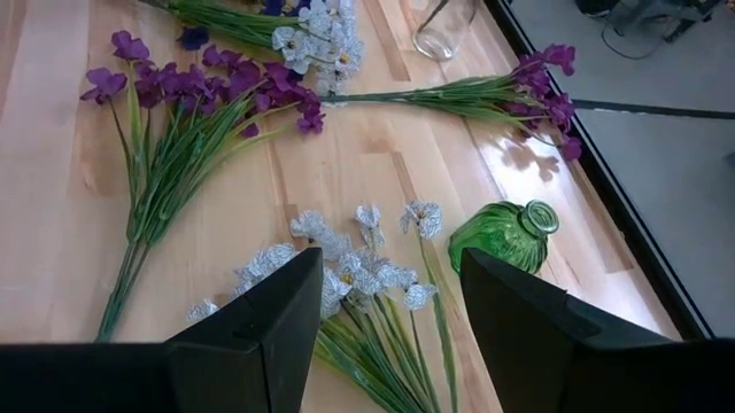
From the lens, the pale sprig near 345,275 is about 23.2 cm away.
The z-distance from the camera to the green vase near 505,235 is 27.4 cm.
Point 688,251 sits 175.4 cm from the camera.
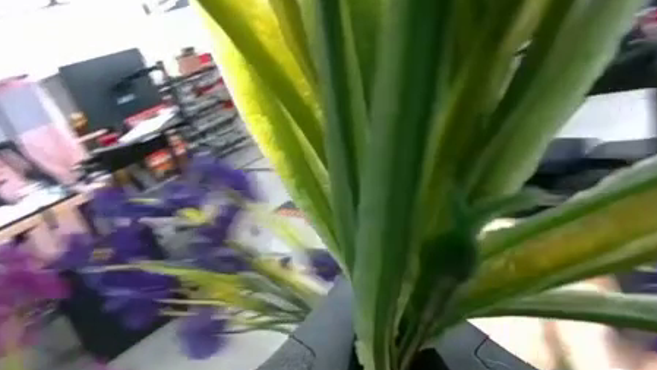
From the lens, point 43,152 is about 303.7 cm away.
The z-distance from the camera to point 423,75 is 6.3 cm.
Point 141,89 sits 315.7 cm from the camera.
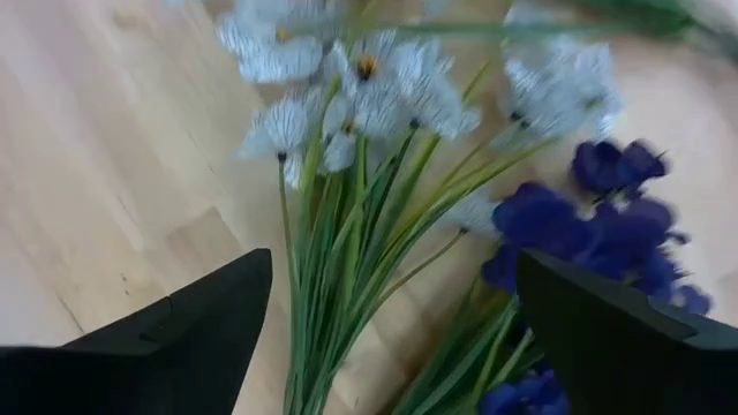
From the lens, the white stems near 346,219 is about 14.7 cm away.
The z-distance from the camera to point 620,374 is 7.0 cm.
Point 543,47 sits 15.5 cm from the camera.
